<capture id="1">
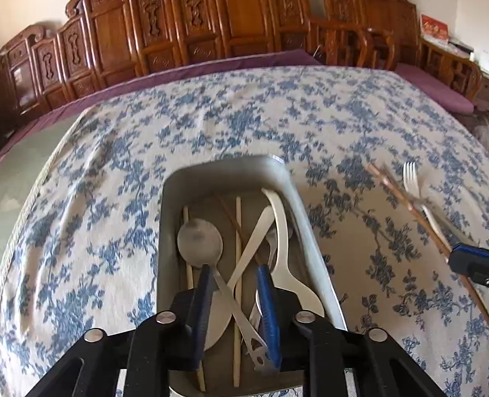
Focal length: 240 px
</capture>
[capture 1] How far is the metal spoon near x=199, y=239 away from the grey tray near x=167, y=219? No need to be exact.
approximately 4 cm

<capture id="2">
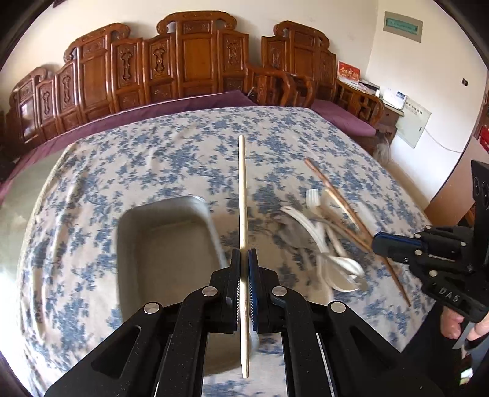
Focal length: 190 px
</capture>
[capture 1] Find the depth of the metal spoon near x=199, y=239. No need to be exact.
approximately 23 cm

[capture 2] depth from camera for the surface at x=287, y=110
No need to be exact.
approximately 66 cm

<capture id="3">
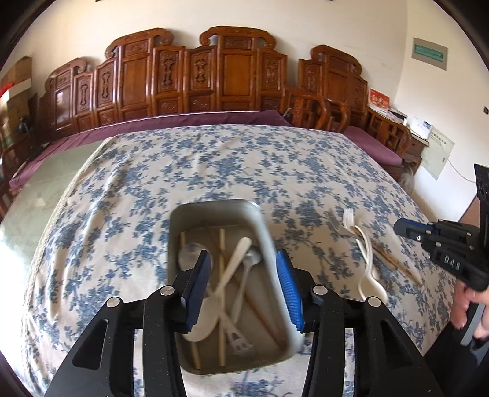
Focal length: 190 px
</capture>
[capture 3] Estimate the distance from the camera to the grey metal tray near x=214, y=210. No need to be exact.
approximately 27 cm

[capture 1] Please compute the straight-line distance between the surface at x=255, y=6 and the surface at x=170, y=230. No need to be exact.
approximately 127 cm

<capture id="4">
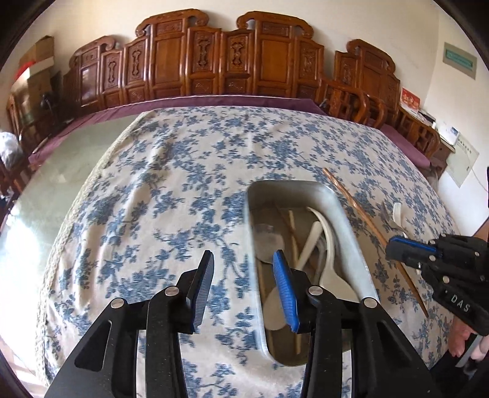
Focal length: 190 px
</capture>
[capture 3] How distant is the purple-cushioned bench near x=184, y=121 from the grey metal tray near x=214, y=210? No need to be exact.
approximately 91 cm

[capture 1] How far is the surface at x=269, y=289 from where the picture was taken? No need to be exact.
approximately 10 cm

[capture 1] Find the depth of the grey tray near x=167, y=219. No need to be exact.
approximately 22 cm

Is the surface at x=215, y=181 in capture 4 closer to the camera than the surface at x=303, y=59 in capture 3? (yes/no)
yes

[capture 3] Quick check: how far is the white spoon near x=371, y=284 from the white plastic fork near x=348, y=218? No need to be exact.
approximately 14 cm

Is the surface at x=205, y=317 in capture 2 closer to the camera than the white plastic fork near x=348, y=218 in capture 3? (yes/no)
yes

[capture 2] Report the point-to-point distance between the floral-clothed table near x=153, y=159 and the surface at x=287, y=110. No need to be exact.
approximately 55 cm

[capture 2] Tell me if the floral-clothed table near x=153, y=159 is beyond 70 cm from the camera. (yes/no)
no

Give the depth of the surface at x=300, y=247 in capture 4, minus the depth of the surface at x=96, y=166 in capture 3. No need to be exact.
-16 cm

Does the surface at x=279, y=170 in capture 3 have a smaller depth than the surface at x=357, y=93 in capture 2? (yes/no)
yes

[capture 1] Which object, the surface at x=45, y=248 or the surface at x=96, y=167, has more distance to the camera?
the surface at x=96, y=167

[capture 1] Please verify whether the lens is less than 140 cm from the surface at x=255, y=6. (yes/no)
yes

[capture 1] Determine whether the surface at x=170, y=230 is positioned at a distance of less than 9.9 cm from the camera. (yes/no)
no

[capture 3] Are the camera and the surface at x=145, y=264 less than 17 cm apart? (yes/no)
no

